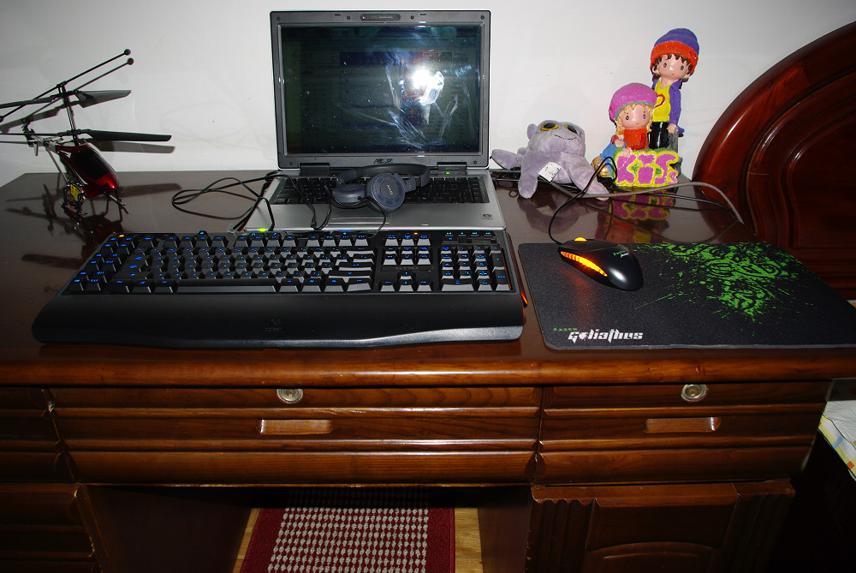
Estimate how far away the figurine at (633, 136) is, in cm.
104.8
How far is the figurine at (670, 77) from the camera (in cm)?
103.3
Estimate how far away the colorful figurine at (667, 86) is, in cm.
103.3
